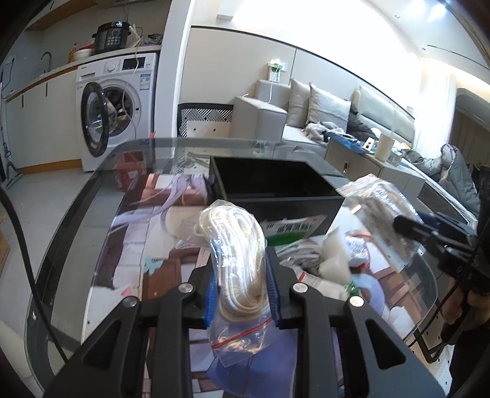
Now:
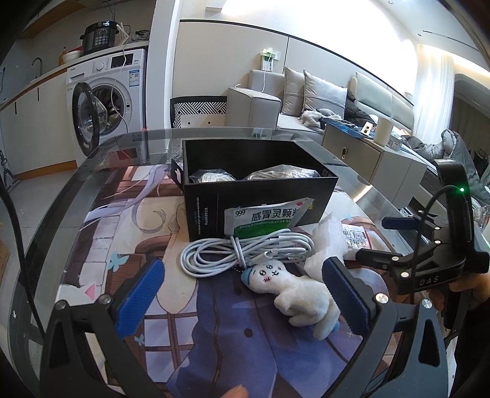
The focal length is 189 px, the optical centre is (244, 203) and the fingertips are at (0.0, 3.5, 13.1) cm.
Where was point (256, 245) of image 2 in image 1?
[280, 252]
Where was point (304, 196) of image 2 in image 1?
[318, 213]
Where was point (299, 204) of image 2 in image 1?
[315, 220]
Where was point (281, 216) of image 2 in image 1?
[300, 229]
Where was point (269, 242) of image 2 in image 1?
[291, 250]
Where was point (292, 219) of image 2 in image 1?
[308, 231]
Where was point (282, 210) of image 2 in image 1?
[301, 224]
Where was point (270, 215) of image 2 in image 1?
[292, 228]
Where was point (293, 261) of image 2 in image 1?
[308, 266]
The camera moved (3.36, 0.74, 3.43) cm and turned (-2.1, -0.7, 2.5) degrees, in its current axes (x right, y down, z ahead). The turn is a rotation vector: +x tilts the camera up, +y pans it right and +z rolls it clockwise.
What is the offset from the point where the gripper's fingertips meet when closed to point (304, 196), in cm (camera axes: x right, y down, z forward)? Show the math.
In image 1: (318, 213)
Lens distortion: too large to triangulate
Depth by eye ≈ 20.8 cm
Right of the camera ≈ 6.9 cm
Down from the camera ≈ -0.8 cm
Offset = (right, down, depth) − fingertips = (6.9, -0.8, 20.8) − (0.0, 3.5, 13.1) = (6.9, -4.3, 7.7) cm
Between the fingers? no
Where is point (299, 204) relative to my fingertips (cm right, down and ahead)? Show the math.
In image 1: (315, 220)
Lens distortion: too large to triangulate
Depth by eye ≈ 17.5 cm
Right of the camera ≈ 5.3 cm
Down from the camera ≈ 0.1 cm
Offset = (right, down, depth) − fingertips = (5.3, 0.1, 17.5) − (0.0, 3.5, 13.1) = (5.3, -3.4, 4.4) cm
Between the fingers? no
